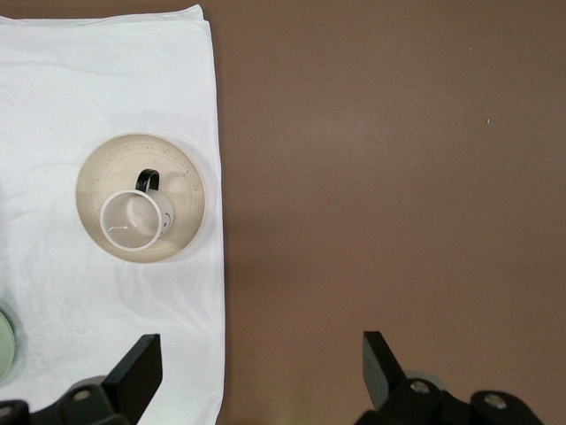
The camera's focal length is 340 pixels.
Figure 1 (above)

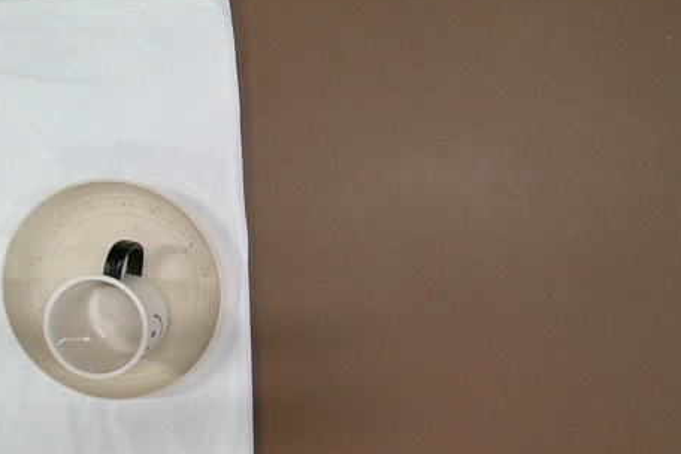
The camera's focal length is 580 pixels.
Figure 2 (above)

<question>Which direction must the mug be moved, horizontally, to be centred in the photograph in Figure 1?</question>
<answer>Right</answer>
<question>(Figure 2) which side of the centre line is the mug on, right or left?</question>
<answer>Left</answer>
